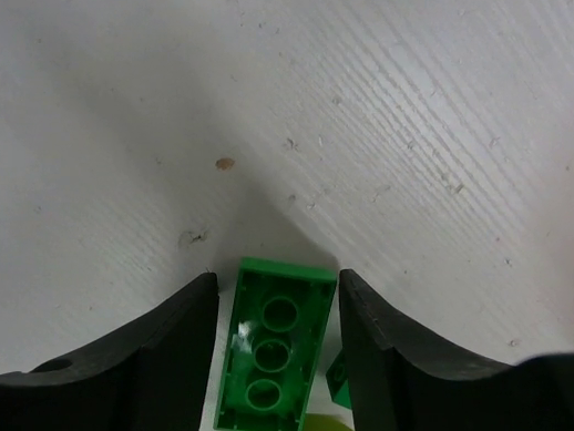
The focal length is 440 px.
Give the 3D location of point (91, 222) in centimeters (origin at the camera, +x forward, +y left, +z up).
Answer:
(14.3, 6.4, -0.2)

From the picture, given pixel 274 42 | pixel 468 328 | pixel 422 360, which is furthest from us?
pixel 468 328

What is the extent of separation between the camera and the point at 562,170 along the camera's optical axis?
0.488 ft

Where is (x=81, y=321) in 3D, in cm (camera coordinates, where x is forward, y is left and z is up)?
(15.2, 7.2, -3.7)

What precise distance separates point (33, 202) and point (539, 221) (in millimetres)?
171

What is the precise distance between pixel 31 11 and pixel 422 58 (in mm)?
116

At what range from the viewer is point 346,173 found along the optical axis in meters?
0.144

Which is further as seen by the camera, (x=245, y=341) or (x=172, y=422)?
(x=245, y=341)

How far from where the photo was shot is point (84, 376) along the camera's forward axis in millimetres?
64

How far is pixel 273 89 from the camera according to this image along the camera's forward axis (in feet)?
0.444

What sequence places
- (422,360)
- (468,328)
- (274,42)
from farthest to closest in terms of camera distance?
(468,328), (274,42), (422,360)

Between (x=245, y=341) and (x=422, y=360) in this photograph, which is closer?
(x=422, y=360)

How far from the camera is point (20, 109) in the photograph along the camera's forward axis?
13.2cm

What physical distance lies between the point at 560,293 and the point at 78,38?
0.186 metres

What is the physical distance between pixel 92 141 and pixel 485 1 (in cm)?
12.8

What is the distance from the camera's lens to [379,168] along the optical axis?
14.5cm

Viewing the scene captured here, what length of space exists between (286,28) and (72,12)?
6.1 cm

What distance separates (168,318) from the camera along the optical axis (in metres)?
0.101

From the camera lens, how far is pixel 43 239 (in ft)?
0.471

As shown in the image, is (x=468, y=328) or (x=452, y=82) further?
(x=468, y=328)

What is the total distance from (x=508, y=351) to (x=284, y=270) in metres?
0.098

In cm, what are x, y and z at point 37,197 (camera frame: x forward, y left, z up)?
(14.0, 7.9, 0.6)

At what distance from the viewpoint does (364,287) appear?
4.84 inches
